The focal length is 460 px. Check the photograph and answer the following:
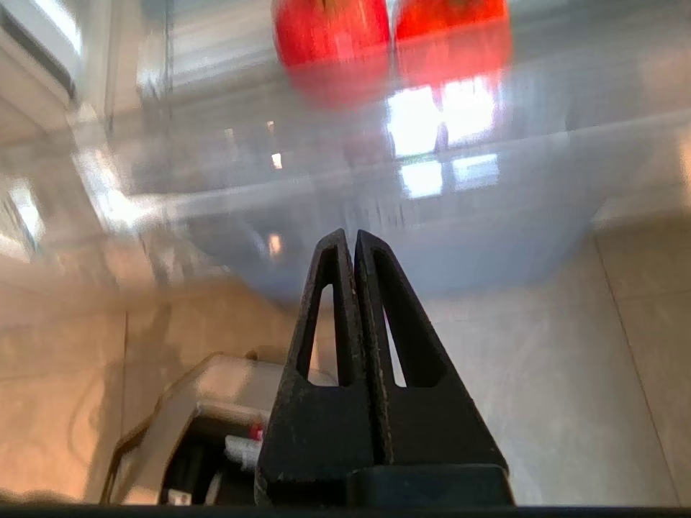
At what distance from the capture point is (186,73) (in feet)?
1.424

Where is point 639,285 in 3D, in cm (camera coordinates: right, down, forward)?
(67.6, 6.1, 112.8)

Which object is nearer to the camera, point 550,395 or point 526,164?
point 526,164

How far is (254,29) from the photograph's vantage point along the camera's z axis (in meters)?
0.421

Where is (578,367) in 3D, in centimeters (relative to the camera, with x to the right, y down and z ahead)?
(52.1, 24.4, 109.1)

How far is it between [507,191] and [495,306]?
57.9 centimetres

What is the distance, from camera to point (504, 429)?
3.489 feet

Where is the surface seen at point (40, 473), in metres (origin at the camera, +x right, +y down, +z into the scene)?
(-0.817, 0.576, 1.188)

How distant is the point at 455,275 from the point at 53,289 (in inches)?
35.34

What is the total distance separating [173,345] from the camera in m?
1.235

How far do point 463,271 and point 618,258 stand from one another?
1.499 ft

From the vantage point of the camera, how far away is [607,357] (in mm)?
1088

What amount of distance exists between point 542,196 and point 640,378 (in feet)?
2.097

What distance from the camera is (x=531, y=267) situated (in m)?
0.996

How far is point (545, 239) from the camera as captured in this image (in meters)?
0.845

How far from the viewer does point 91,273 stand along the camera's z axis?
978 millimetres

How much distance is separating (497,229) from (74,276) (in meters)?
0.857

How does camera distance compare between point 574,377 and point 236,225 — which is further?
point 574,377

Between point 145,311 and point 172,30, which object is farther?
point 145,311

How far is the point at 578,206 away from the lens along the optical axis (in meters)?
0.729

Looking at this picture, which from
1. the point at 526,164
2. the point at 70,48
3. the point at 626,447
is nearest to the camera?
the point at 70,48

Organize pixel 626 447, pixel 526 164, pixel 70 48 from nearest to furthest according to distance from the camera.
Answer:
pixel 70 48
pixel 526 164
pixel 626 447

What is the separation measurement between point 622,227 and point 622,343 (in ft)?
0.907
